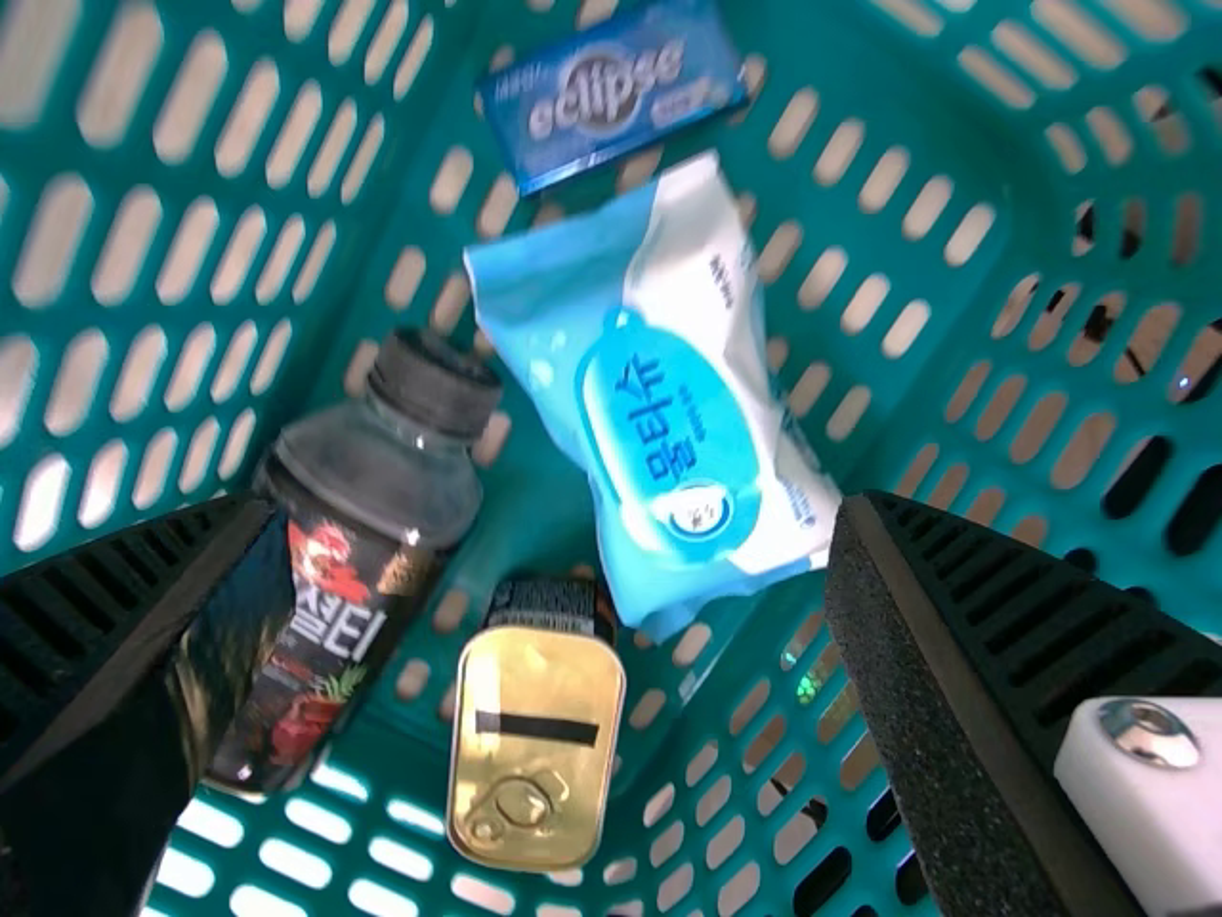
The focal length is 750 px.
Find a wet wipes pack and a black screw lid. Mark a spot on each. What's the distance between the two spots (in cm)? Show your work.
Wet wipes pack: pixel (621, 310), depth: about 21.0 cm
Black screw lid: pixel (422, 377), depth: about 21.8 cm
Difference in the image plane: about 6.1 cm
Depth difference = 21.8 - 21.0 = 0.8 cm
Total distance = sqrt(difference in the image plane^2 + depth difference^2) = sqrt(6.1^2 + 0.8^2) = 6.2 cm
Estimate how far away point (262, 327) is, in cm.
21.9
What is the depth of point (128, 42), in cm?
12.7
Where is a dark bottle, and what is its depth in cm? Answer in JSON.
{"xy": [375, 482], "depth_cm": 21.9}
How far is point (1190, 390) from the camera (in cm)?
17.0
